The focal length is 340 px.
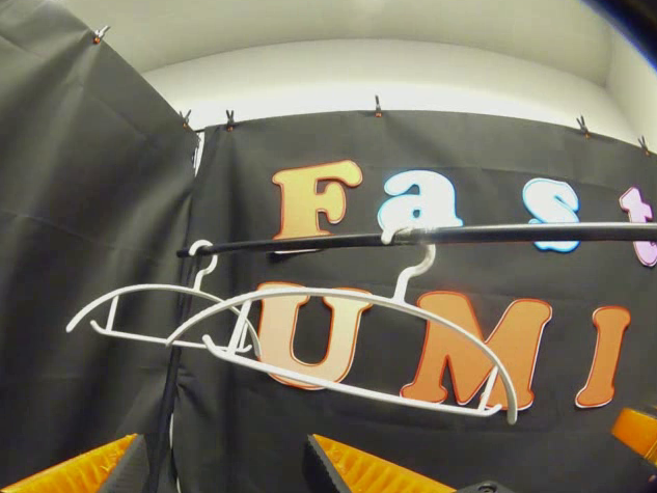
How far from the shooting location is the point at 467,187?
851 millimetres

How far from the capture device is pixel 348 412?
0.693m

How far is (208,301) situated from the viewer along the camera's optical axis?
36.27 inches

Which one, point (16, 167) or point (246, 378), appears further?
point (246, 378)

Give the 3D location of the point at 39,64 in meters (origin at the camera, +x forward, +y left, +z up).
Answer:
(0.423, 0.579, 0.510)

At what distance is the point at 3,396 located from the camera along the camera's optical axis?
12.40 inches

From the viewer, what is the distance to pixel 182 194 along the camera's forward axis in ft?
3.367

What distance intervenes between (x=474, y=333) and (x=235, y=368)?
0.623 metres

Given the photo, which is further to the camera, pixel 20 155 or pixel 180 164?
pixel 180 164

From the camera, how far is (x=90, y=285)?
0.601 metres

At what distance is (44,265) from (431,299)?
33.08 inches

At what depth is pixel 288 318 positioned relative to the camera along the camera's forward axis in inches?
31.65

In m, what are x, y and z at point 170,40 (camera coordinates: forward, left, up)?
(1.791, 0.964, 1.763)

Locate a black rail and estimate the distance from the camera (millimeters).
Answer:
(461,236), 291 millimeters

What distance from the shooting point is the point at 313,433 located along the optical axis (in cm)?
69.2

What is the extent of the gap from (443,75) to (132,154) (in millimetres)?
1953

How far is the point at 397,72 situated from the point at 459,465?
224.1 centimetres
